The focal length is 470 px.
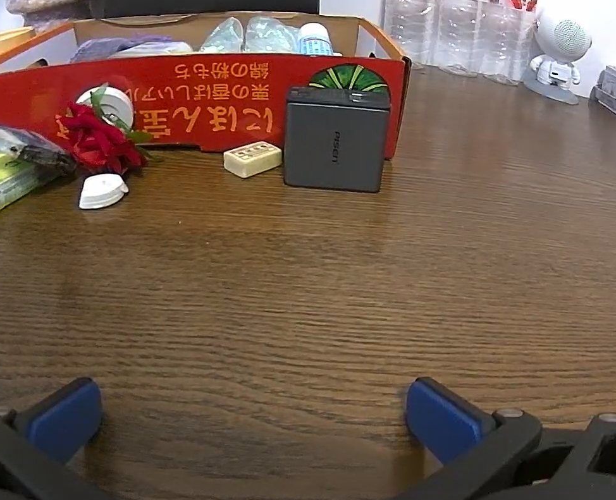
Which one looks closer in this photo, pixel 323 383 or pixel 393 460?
pixel 393 460

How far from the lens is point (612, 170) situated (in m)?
0.36

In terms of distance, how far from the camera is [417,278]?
0.704 feet

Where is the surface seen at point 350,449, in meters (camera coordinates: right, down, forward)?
(0.014, 0.063, 0.140)

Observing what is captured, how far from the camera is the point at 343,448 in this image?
5.52 inches

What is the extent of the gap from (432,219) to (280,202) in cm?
8.6

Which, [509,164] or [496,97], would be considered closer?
[509,164]

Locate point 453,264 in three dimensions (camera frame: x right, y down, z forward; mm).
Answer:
(72, 7, 225)

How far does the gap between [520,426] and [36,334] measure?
0.572 feet

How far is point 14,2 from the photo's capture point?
0.44 metres

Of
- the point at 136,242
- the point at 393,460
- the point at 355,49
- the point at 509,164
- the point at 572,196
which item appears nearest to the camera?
the point at 393,460

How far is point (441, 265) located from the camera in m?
0.23

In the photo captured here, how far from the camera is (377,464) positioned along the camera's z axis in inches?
5.36

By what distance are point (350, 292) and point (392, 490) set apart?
92 mm

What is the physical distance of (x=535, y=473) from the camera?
0.256ft

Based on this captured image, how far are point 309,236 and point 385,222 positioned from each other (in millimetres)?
44

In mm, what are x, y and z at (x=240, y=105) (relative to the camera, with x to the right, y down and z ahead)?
(-41, -92, 288)

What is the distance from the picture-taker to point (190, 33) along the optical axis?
452 mm

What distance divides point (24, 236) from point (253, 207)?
0.420 ft

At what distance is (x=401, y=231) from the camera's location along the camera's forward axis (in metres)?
0.25

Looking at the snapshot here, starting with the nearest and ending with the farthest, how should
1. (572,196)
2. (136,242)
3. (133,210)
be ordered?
(136,242), (133,210), (572,196)

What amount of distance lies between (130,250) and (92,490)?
0.17 meters

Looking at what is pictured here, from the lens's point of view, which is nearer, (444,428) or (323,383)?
(444,428)
